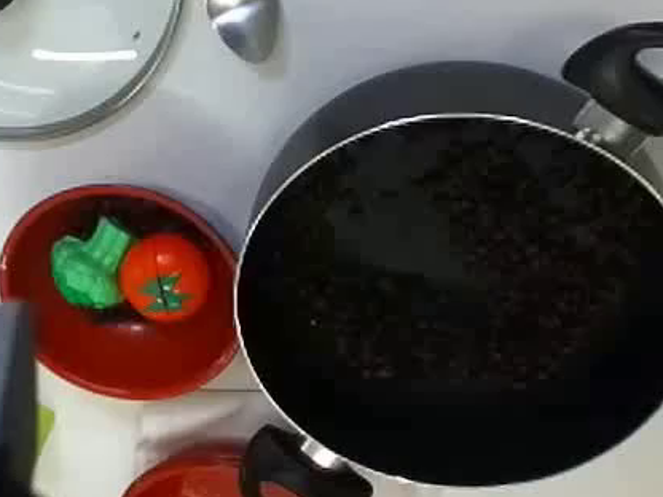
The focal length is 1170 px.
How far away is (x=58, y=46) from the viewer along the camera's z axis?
71.0 centimetres

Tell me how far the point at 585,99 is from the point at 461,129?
0.094 meters

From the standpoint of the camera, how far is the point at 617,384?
0.757 meters

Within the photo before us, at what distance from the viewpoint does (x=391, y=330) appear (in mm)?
793

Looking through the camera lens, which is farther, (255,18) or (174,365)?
(174,365)

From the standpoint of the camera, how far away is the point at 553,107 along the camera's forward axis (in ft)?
2.066

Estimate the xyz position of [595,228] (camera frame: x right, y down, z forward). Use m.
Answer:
(0.156, -0.013, 0.748)

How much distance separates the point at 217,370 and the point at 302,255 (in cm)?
9.3

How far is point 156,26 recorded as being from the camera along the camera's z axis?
699 mm

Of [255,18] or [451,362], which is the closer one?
[255,18]

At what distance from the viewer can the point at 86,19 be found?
700mm

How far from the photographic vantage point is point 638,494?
0.858m

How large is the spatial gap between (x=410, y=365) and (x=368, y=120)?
0.216 metres

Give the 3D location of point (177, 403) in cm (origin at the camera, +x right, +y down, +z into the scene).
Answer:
(-11.1, 11.2, 83.8)

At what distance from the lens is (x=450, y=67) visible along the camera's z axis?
677 millimetres

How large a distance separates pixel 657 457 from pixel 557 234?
0.190 m

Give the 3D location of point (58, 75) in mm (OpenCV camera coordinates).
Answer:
(-172, -110, 720)

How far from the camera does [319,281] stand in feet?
2.548

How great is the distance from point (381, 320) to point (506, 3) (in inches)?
8.83

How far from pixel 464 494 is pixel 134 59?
0.396 meters
